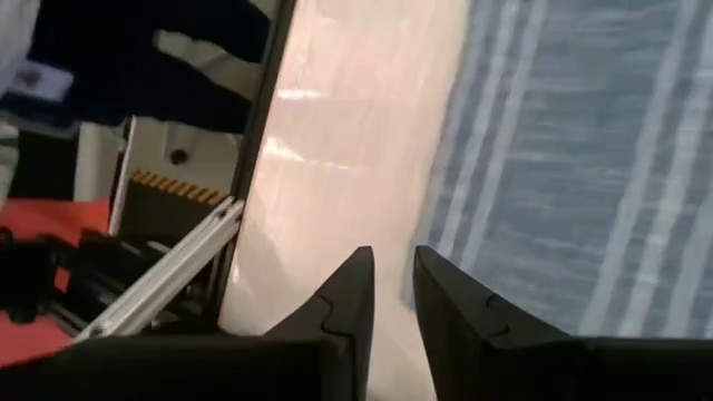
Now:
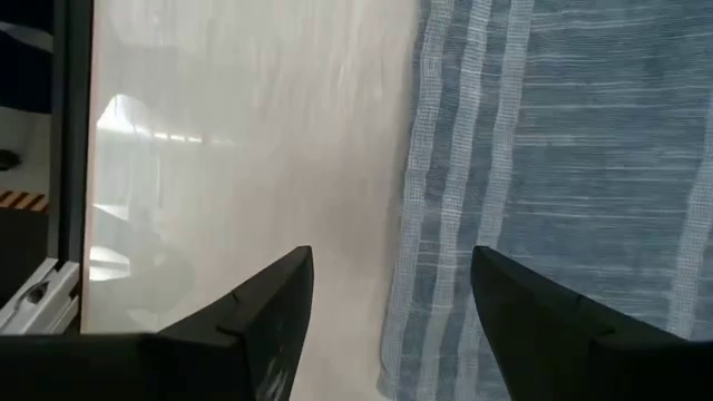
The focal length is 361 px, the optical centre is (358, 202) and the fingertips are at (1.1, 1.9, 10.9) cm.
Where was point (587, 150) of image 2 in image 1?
[553, 165]
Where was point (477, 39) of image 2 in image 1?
[490, 91]
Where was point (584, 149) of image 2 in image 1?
[551, 164]
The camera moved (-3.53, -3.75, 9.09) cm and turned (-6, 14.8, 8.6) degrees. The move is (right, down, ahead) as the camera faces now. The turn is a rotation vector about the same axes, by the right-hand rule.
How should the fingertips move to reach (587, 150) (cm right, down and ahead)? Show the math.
Same point in image 1: (553, 165)
Lens distortion: small
Corrected for the turn = (553, 165) rotated by (6, -14.8, -8.6) degrees = (438, 111)
Disparity in x = 438 - 587 = -149 px
Pixels from centre = 438 - 358 = 80 px
Depth = (focal length * move right - pixels from centre * move ahead) / disparity = (361 * (-3.53) - 80 * 9.09) / (-149) = (-1274.33 - 727.2) / (-149) = -2001.53 / (-149) = 13.4 cm
Right of the camera = (x - centre x) * depth / focal length = (587 - 358) * 13.4 / 361 = 8.5 cm
Down from the camera = (y - centre y) * depth / focal length = (150 - 202) * 13.4 / 361 = -1.9 cm
Offset = (right, down, depth) - fingertips = (8.5, -1.9, 13.4) - (1.1, 1.9, 10.9) = (7.4, -3.8, 2.5) cm
Is that point where the fingertips would close? no
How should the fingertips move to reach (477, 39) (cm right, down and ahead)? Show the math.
Same point in image 1: (490, 91)
Lens distortion: small
Corrected for the turn = (490, 91) rotated by (6, -14.8, -8.6) degrees = (375, 44)
Disparity in x = 375 - 477 = -102 px
Pixels from centre = 375 - 358 = 17 px
Depth = (focal length * move right - pixels from centre * move ahead) / disparity = (361 * (-3.53) - 17 * 9.09) / (-102) = (-1274.33 - 154.53) / (-102) = -1428.86 / (-102) = 14.0 cm
Right of the camera = (x - centre x) * depth / focal length = (477 - 358) * 14.0 / 361 = 4.6 cm
Down from the camera = (y - centre y) * depth / focal length = (39 - 202) * 14.0 / 361 = -6.3 cm
Offset = (right, down, depth) - fingertips = (4.6, -6.3, 14.0) - (1.1, 1.9, 10.9) = (3.5, -8.2, 3.1) cm
Is that point where the fingertips would close? no
